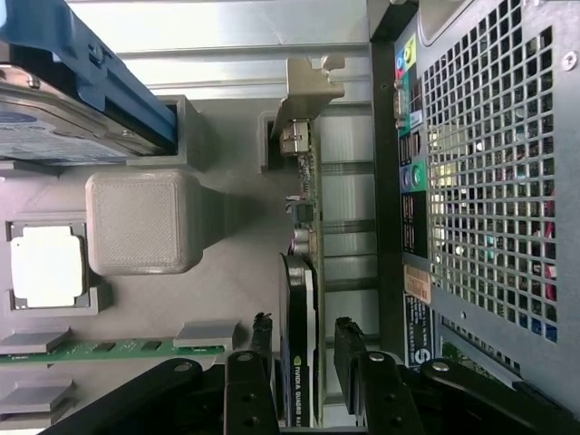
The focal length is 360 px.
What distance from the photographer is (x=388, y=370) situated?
0.10m

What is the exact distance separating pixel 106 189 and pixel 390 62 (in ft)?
0.63

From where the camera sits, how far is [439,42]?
6.56 inches

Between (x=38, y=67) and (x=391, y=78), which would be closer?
(x=38, y=67)

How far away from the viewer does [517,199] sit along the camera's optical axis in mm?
117

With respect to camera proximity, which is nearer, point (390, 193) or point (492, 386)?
point (492, 386)

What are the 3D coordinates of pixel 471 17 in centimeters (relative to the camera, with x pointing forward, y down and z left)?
(14.0, -8.1, -7.2)

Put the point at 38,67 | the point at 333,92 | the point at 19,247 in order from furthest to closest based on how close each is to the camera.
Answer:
the point at 19,247, the point at 333,92, the point at 38,67

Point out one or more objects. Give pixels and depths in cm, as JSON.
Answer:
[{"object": "gpu", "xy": [299, 290], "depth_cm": 16.1}]

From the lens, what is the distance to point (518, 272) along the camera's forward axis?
0.12m

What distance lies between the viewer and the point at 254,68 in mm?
238

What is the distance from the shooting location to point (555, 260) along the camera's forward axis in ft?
0.33

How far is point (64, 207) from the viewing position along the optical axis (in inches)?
9.03

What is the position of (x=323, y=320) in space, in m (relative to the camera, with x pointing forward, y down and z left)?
(0.172, 0.048, -0.016)

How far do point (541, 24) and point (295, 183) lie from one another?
154 millimetres

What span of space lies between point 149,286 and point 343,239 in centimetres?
13.3

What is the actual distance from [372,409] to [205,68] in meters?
0.23

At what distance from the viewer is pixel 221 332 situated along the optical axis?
0.23 metres
